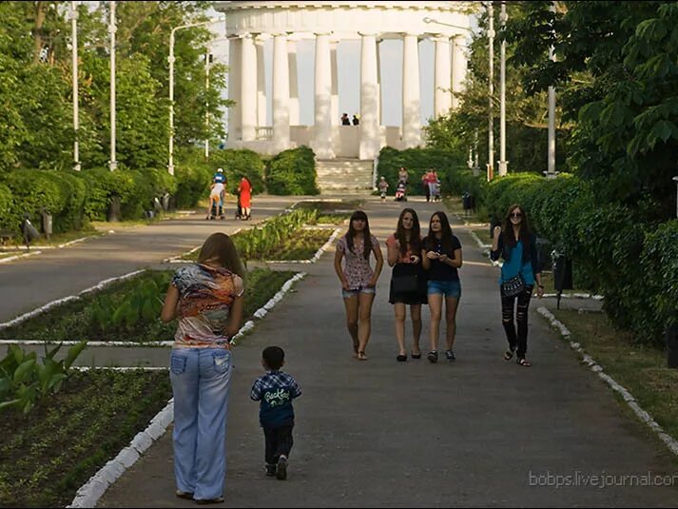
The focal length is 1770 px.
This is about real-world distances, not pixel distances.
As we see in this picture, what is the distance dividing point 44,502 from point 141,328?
10250 millimetres

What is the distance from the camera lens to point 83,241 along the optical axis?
1606 inches

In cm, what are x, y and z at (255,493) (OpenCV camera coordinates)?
(-50, 144, 1063)

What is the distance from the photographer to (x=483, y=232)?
4585cm

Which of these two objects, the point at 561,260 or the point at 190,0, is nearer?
the point at 561,260

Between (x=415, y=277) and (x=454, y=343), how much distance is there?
4.37 ft

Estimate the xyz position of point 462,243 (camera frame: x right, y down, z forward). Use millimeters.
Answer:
(2880, -266, 41195)

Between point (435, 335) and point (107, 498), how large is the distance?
753cm

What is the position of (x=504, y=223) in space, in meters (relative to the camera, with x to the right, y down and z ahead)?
(1.69, -0.32, 18.05)

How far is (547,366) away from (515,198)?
17762mm

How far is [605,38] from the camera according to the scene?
773 inches

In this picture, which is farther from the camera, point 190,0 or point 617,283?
point 190,0

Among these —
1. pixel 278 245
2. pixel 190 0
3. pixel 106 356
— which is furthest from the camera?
pixel 190 0

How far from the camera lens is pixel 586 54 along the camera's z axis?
66.6 ft

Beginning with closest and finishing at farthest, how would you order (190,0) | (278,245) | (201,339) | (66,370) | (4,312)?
(201,339) < (66,370) < (4,312) < (278,245) < (190,0)

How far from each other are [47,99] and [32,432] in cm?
3310

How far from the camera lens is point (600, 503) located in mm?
10191

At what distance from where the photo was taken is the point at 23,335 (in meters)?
19.7

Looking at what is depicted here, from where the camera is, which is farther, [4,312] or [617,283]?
[4,312]

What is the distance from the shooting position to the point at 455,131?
7157 cm

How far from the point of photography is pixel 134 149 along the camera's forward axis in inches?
2445

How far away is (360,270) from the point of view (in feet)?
58.9

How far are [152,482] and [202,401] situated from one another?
2.48ft
